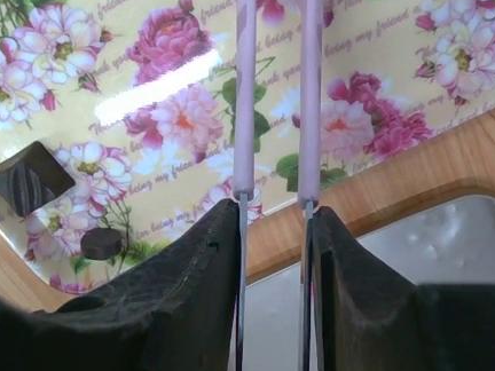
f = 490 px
Is 2 inches forward too short, in the sense that the gripper's fingertips would stop short of the glossy floral tray at (30, 24)?
yes
Quick check: is the hand left or right of the glossy floral tray at (30, 24) in the frame?
right
